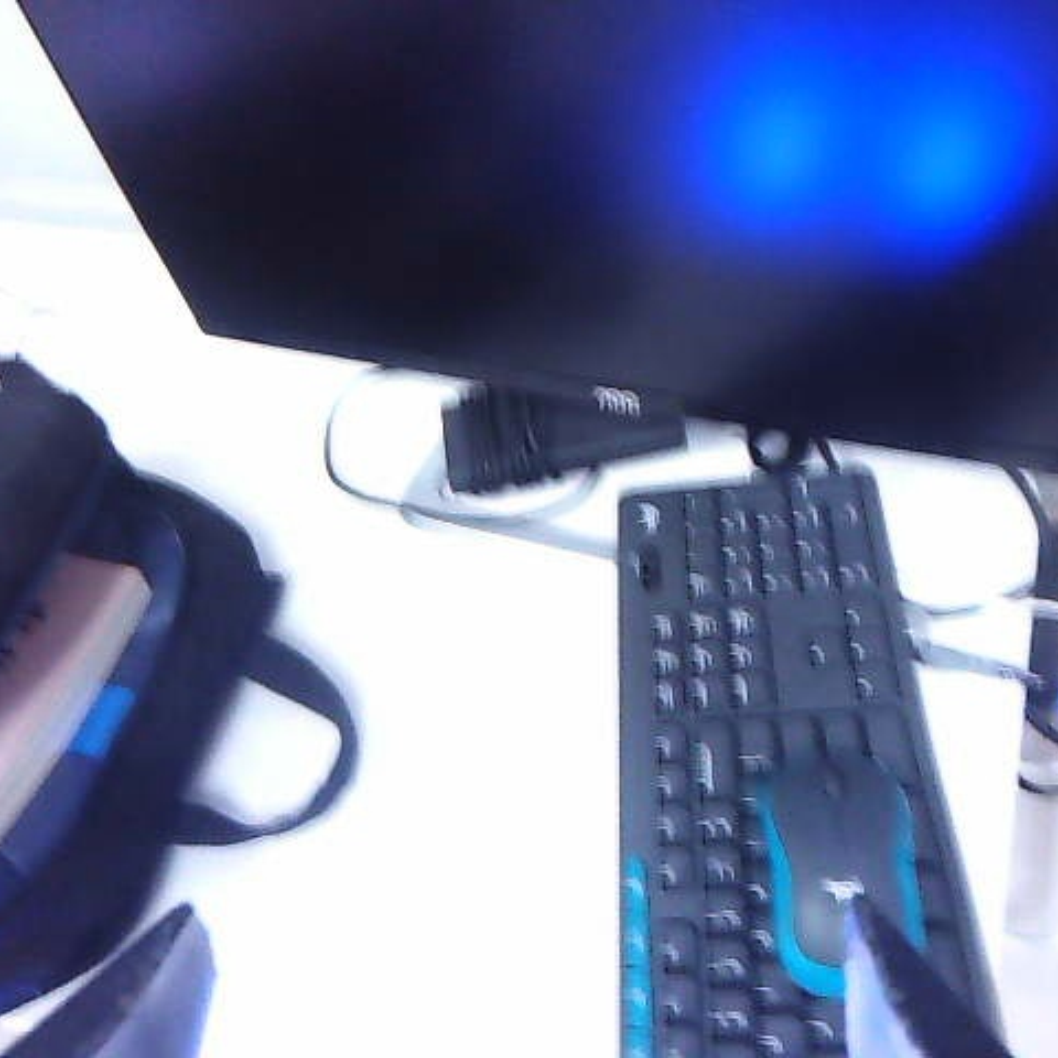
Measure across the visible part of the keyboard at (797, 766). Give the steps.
Real span ≈ 13.9 cm
Edge pixels: (621, 786), (928, 752)
Span in the image = √((928 − 621)² + (786 − 752)²) = 309 px
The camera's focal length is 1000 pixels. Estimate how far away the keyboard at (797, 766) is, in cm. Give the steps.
Depth = focal length × real span ÷ span in the image = 1000 × 13.9 ÷ 309 = 45.0 cm
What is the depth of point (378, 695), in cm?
53.6
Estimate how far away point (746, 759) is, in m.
0.459
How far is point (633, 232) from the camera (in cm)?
42.8
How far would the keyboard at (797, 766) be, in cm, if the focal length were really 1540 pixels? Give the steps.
Depth = focal length × real span ÷ span in the image = 1540 × 13.9 ÷ 309 = 69.3 cm
